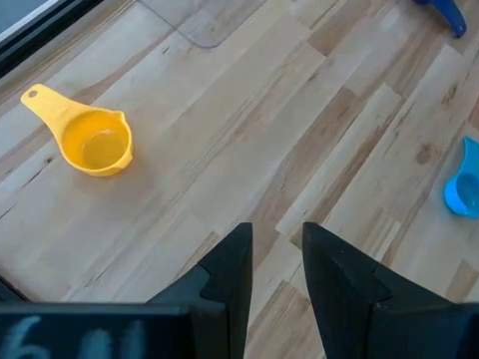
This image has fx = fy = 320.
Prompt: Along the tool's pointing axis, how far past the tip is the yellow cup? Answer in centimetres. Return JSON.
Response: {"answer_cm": 26.5}

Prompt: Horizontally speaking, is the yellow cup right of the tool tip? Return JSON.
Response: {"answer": false}

